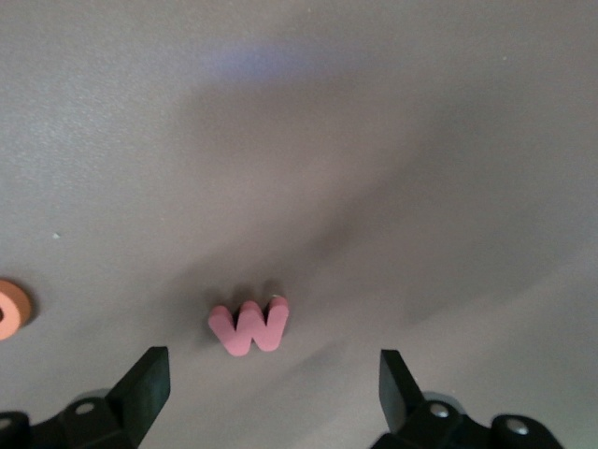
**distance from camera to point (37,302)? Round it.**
0.15 m

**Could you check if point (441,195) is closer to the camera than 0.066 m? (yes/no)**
no

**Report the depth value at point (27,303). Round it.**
0.15 m

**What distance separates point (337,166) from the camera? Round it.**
0.15 m

